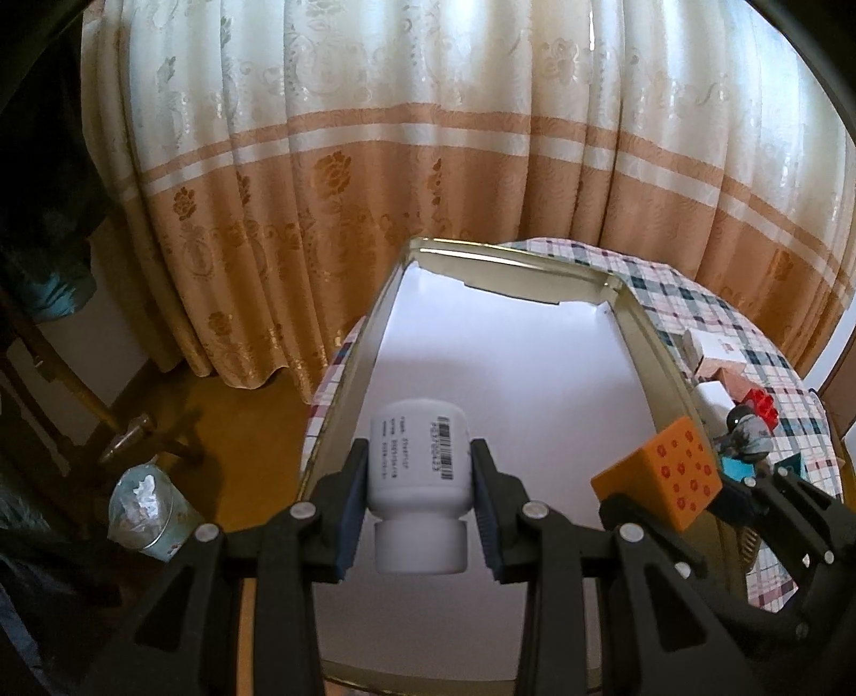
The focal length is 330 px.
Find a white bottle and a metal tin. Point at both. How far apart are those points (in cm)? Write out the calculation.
White bottle: pixel (420, 484), depth ≈ 8.9 cm
Metal tin: pixel (639, 332), depth ≈ 21.1 cm
Gap across the image ≈ 18.1 cm
Depth gap = 21.1 - 8.9 = 12.2 cm
Distance = sqrt(gap across the image^2 + depth gap^2) = sqrt(18.1^2 + 12.2^2) = 21.8 cm
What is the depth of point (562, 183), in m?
0.394
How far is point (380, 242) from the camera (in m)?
0.609
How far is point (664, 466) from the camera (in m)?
0.088
